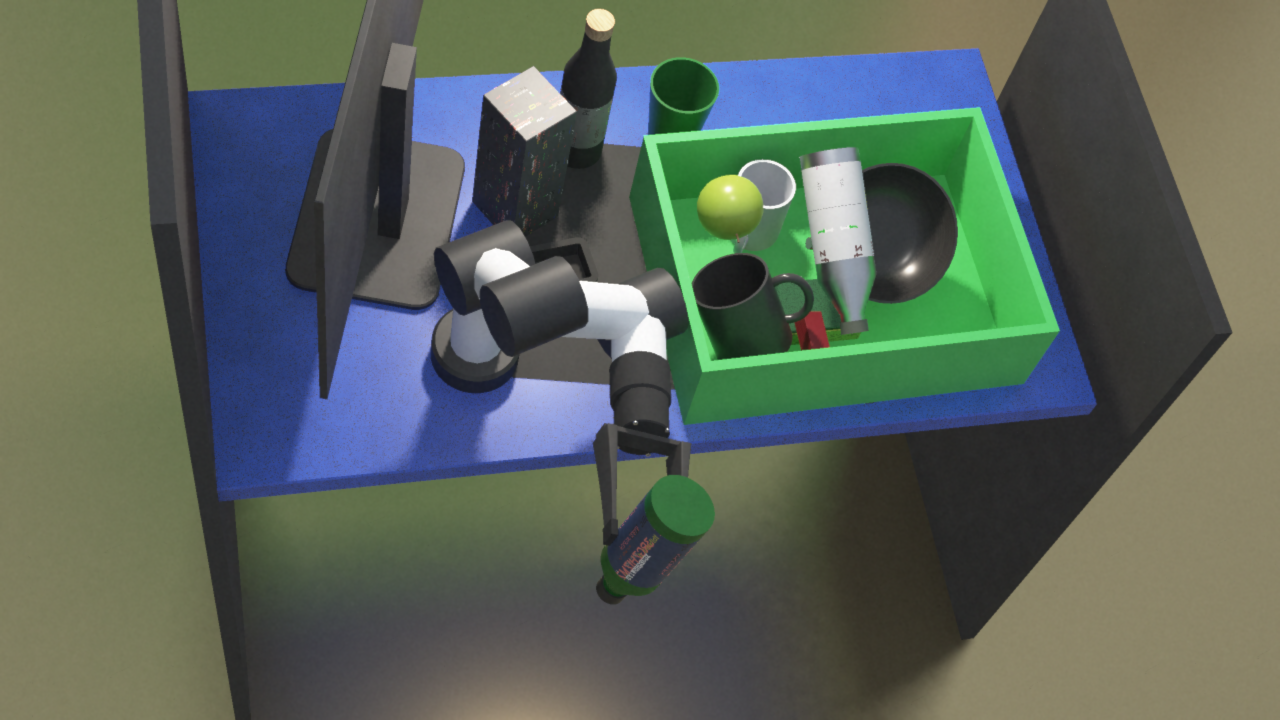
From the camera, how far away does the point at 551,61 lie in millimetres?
3137

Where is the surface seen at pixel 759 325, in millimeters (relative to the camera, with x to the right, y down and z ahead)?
(127, -37, 1911)

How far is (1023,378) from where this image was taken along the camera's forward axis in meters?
2.030

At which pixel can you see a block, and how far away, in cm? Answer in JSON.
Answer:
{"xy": [812, 332], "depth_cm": 196.3}

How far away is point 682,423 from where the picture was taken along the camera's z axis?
195.7cm

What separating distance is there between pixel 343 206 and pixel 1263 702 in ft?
5.755

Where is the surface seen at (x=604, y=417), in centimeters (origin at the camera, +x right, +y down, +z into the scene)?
(-3.8, 6.2, 194.7)

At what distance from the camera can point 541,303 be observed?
168.0 cm

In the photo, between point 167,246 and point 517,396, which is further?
point 517,396

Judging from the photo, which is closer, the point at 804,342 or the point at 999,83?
the point at 804,342

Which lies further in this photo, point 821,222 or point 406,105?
point 821,222

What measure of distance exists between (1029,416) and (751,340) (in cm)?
35.7

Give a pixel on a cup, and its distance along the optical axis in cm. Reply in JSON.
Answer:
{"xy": [681, 94], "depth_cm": 211.5}

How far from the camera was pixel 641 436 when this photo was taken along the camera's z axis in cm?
175.6

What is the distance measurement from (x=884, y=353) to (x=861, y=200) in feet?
0.550

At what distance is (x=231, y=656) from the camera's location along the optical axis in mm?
2234

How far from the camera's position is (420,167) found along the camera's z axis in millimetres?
2060

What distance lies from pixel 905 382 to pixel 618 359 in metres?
0.359

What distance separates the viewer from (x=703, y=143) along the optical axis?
6.581ft
